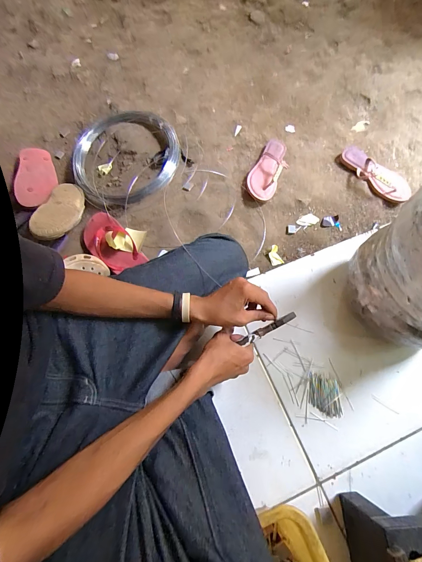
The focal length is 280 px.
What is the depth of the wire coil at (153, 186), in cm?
88.7
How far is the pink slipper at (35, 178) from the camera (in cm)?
89.2
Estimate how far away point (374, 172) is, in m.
0.799
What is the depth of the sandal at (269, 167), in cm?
83.8
